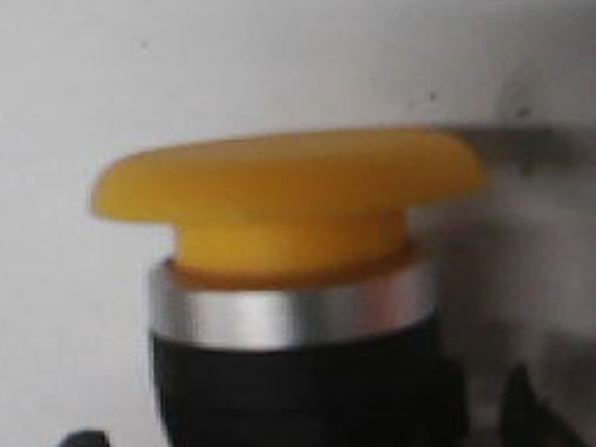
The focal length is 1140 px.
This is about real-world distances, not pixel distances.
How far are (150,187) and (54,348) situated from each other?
5.2 cm

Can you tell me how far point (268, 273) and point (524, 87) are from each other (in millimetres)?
46

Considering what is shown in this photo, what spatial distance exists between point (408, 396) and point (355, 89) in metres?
0.045

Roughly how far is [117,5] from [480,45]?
4.7 cm

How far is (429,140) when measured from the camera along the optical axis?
0.113 m

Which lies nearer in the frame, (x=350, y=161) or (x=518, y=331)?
(x=350, y=161)

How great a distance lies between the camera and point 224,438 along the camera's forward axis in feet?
0.352

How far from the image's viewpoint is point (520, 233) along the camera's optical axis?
0.449 feet

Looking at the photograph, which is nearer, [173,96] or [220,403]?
[220,403]

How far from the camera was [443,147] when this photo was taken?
11.4 centimetres

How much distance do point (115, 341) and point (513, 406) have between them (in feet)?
0.184

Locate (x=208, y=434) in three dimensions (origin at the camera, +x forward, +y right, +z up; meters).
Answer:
(0.108, -0.008, -0.020)

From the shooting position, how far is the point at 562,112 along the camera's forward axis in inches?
5.30

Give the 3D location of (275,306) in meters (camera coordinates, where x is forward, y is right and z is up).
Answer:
(0.104, -0.002, -0.008)

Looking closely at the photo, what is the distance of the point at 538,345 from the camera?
5.42 inches

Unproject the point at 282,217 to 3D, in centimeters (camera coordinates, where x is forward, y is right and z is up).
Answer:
(10.5, -0.1, 0.1)

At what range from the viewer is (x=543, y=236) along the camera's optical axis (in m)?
0.136

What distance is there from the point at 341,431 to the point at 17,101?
0.071 metres

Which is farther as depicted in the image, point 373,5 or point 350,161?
point 373,5

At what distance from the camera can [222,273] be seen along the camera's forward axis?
0.108m

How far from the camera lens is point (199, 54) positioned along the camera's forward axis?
0.145 metres
